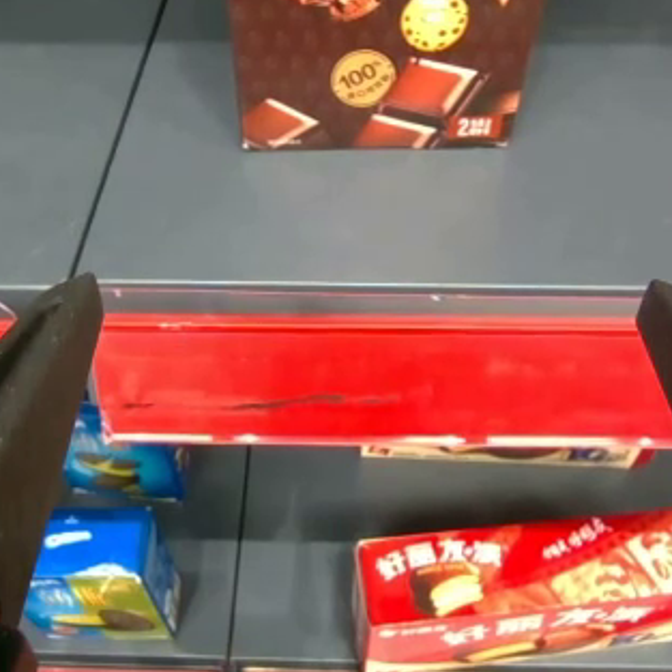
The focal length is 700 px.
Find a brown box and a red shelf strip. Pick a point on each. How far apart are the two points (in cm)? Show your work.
Brown box: pixel (381, 44), depth ≈ 20.3 cm
Red shelf strip: pixel (372, 374), depth ≈ 19.3 cm
Gap across the image ≈ 9.5 cm
Depth gap = 20.3 - 19.3 = 1.0 cm
Distance = sqrt(gap across the image^2 + depth gap^2) = sqrt(9.5^2 + 1.0^2) = 9.6 cm
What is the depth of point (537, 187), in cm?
22.0
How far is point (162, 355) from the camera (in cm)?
19.4
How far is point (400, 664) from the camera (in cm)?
46.3
